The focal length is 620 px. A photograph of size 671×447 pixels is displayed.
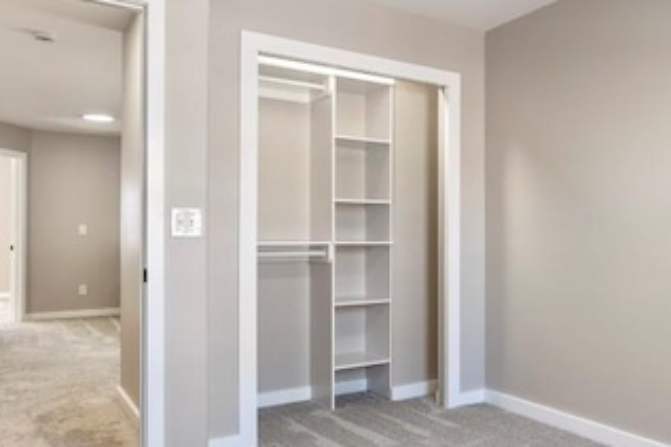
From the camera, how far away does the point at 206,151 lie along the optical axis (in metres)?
3.05

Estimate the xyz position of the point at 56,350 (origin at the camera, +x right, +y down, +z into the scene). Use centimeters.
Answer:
(-259, 123, 661)

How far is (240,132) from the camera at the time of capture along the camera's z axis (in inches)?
134

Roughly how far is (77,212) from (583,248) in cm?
754

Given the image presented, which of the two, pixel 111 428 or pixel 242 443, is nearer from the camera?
pixel 242 443

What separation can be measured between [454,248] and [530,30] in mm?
1447

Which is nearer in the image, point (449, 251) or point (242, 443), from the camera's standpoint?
point (242, 443)

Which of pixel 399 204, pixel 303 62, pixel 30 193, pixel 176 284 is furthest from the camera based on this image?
pixel 30 193

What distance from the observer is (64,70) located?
18.4ft

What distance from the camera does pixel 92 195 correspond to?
928cm

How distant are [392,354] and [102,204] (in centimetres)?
624

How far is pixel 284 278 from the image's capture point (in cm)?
444

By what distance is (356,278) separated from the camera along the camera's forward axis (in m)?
4.55

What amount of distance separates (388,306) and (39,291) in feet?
20.3

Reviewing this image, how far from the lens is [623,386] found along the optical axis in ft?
9.88

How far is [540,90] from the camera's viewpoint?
365 centimetres

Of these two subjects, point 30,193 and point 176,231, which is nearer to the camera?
point 176,231

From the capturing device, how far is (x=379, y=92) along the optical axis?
4386mm

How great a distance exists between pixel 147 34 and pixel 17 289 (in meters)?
6.73

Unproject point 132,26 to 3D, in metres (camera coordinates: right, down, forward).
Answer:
(-1.05, -1.06, 3.70)

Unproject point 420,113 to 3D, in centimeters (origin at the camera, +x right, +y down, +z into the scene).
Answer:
(63, -79, 448)

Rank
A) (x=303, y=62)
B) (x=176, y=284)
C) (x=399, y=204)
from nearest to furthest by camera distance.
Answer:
(x=176, y=284) → (x=303, y=62) → (x=399, y=204)

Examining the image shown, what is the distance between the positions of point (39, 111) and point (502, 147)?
18.2 feet
